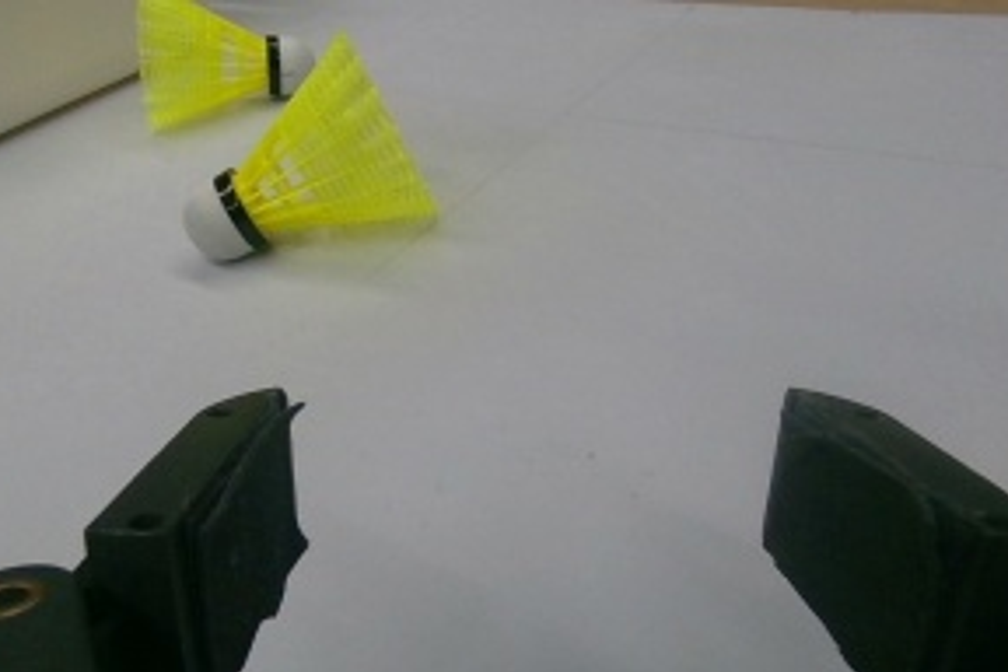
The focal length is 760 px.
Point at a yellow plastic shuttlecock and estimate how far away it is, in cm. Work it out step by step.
Location: (330, 176)
Opposite edges: (191, 229), (392, 123)
Size in pixels = sqrt((392 - 191)^2 + (229 - 123)^2) = 227 px
Physical size: about 7.4 cm
Distance = focal length * physical size / size in pixels = 760 * 7.4 / 227 = 24.8 cm
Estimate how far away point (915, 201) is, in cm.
23.9
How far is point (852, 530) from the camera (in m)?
0.084
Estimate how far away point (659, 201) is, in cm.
25.7
